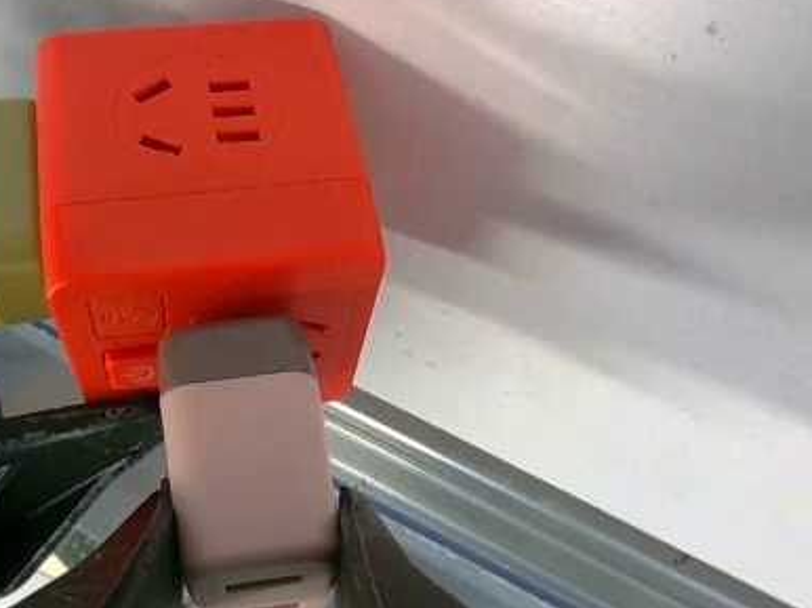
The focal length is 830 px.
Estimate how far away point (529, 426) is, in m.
0.241
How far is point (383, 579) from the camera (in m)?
0.100
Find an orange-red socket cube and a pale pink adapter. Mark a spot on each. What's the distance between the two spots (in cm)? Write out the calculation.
Orange-red socket cube: at (211, 156), depth ≈ 14.6 cm
Pale pink adapter: at (249, 482), depth ≈ 13.2 cm
Difference across the image ≈ 5.7 cm
Depth difference = 14.6 - 13.2 = 1.4 cm
Distance = sqrt(difference across the image^2 + depth difference^2) = sqrt(5.7^2 + 1.4^2) = 5.9 cm
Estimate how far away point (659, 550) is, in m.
0.257
